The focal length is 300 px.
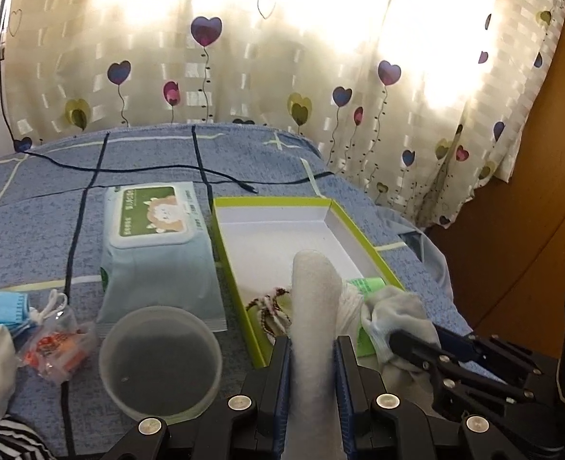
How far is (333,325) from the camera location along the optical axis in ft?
0.390

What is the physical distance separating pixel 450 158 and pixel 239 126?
2.119 ft

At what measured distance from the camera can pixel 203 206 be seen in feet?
1.122

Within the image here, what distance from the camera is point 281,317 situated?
0.199 metres

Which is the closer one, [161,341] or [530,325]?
[161,341]

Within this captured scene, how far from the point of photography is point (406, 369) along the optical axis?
179mm

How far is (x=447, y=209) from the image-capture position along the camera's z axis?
0.861m

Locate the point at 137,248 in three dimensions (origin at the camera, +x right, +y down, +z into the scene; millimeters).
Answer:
(-98, 9, 183)

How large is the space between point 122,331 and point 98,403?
0.228 ft

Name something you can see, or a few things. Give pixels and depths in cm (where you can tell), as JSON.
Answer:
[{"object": "rolled white towel", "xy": [315, 313], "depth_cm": 11.8}, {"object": "snack bag", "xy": [54, 351]}, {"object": "blue bedspread", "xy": [23, 236]}, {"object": "green-edged box", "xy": [235, 274]}, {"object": "sock", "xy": [394, 318], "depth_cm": 19.5}, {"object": "blue mask pack", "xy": [4, 308]}]

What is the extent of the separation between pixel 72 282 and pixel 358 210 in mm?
372

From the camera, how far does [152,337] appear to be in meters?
0.146

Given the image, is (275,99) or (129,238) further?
(275,99)

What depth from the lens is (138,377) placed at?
125 mm

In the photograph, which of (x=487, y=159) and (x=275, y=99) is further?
(x=487, y=159)

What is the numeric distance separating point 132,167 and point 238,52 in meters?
0.285

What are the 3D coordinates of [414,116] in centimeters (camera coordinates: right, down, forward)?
(32.7, -30.1, 66.7)

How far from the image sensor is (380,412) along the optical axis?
2.58 inches
